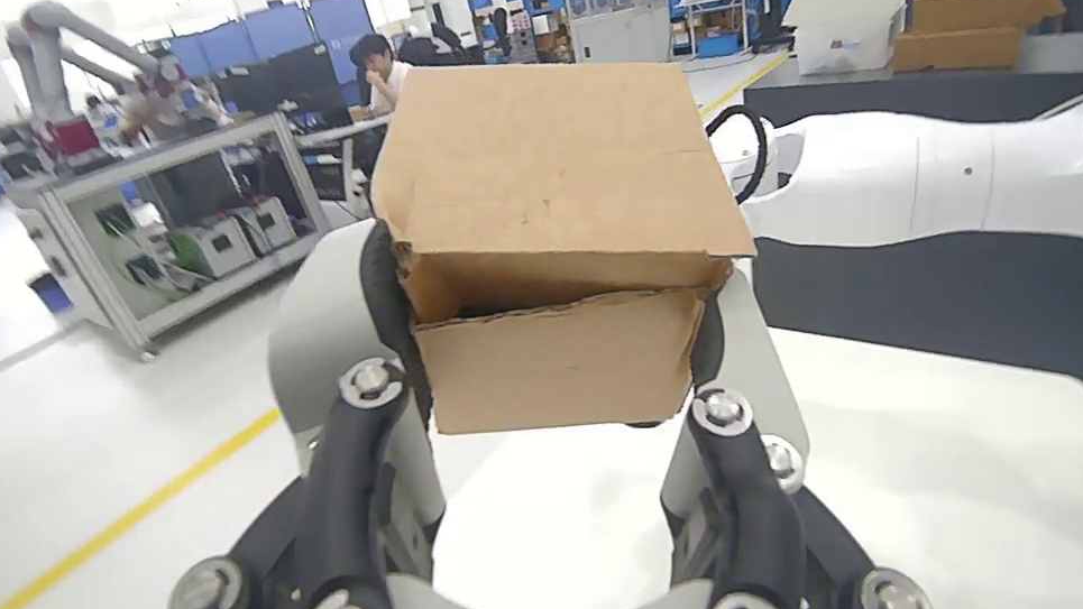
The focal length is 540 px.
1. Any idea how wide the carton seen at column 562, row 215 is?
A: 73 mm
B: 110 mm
A
